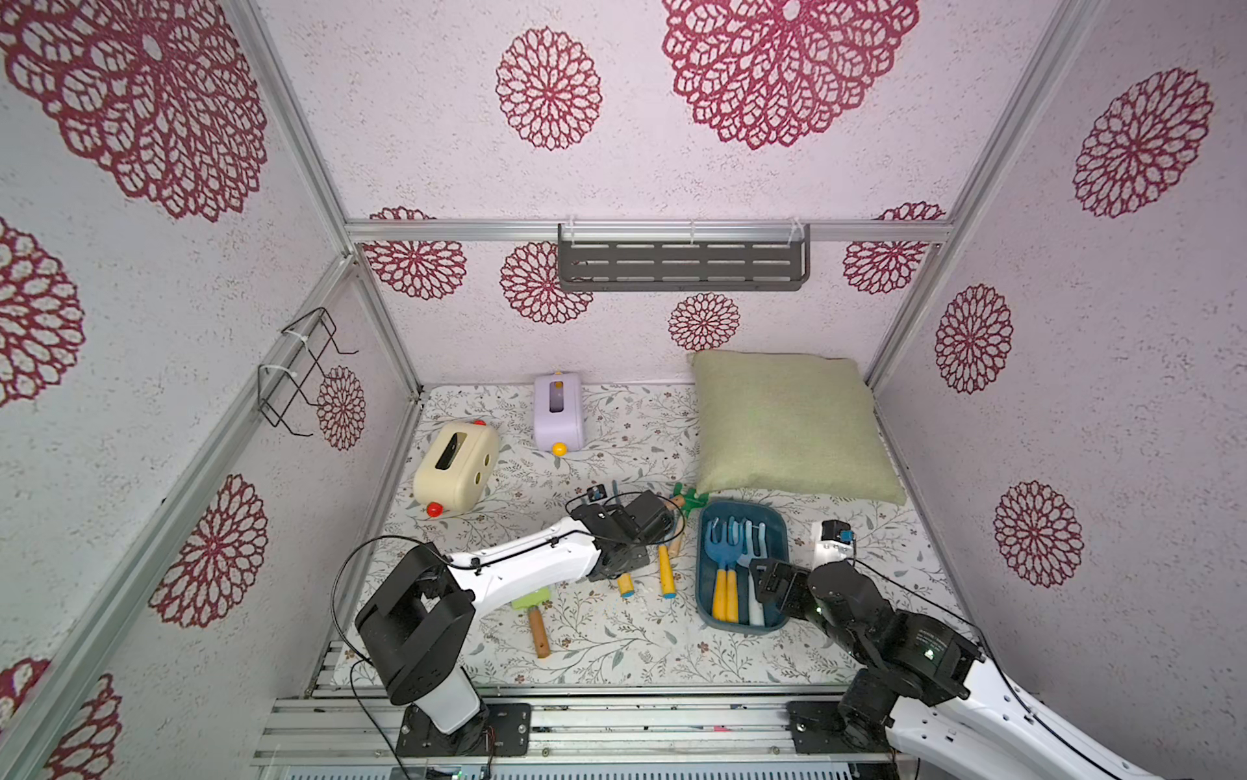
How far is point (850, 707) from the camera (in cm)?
66.2
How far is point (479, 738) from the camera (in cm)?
68.4
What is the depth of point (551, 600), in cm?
89.3
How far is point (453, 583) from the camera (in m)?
0.464
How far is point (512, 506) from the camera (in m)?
1.021
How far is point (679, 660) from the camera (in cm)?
82.4
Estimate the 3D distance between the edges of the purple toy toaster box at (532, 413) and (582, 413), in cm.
11.0
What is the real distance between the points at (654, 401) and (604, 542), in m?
0.673
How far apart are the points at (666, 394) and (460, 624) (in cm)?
87.9
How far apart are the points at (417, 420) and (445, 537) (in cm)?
36.5
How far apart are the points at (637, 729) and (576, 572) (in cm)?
36.9
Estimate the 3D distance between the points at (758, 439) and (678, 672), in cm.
45.8
